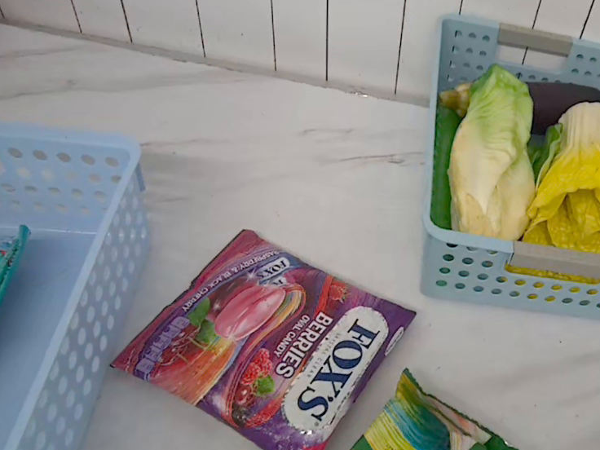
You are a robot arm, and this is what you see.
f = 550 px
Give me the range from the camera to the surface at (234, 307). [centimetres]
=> about 41.0 centimetres
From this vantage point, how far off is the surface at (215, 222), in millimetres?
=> about 491 millimetres
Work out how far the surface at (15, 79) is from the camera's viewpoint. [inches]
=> about 24.2 inches
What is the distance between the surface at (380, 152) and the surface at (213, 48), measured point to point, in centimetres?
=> about 23.9 centimetres
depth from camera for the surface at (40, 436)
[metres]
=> about 0.323 metres
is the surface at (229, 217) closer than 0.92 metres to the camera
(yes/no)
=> yes
